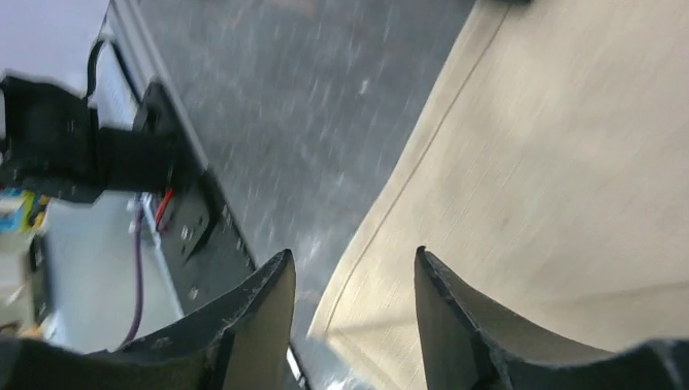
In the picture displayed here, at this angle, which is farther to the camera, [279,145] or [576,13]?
[279,145]

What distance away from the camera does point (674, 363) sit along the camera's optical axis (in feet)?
0.10

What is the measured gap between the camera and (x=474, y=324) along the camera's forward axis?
0.08m

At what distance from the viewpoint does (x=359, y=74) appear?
0.28 meters

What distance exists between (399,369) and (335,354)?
57mm

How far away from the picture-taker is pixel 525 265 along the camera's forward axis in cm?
19.4

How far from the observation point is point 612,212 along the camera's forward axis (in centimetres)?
17.2

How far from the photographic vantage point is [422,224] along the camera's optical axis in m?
0.24

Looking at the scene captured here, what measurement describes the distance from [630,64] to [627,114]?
2.0cm

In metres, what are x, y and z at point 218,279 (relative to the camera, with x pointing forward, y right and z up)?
(0.377, -0.106, -0.071)

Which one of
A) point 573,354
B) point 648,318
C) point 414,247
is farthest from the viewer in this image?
point 414,247

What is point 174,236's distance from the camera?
423 mm

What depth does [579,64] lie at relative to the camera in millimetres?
185

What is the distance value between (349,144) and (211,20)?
0.22 metres

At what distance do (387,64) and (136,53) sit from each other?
1.286ft

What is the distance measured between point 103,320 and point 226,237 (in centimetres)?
31.4

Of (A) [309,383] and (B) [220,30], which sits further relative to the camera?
(B) [220,30]

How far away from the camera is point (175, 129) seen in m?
0.44

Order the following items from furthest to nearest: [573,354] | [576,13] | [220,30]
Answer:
[220,30], [576,13], [573,354]

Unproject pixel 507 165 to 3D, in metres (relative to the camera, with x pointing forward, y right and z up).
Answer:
(0.204, 0.076, 0.013)

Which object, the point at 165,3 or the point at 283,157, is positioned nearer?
the point at 283,157

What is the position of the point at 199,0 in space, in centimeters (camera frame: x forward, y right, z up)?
(43.1, -13.7, 18.4)
